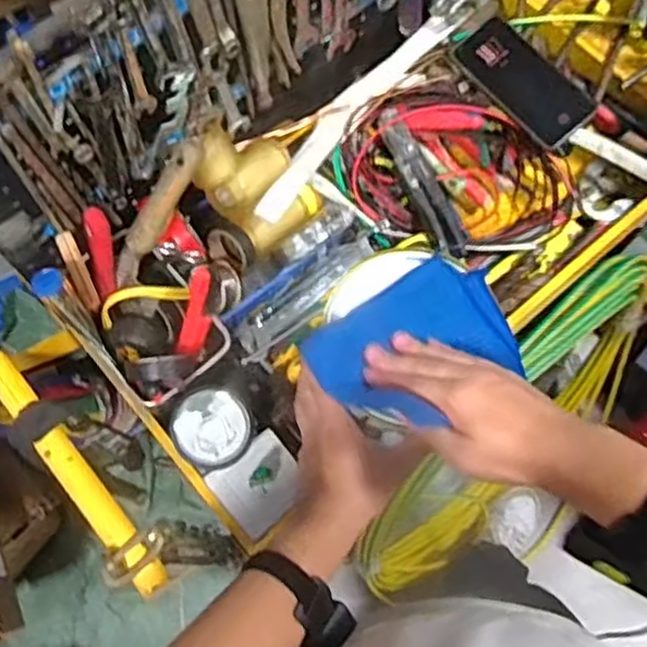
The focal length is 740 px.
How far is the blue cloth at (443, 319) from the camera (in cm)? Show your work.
Edges: (325, 392), (490, 290)
Physical span ≈ 15.6 cm
Span in the image = √((490 - 325)² + (392 - 290)²) = 194 px
Distance = focal length · physical span / span in the image = 740 · 15.6 / 194 = 59.5 cm
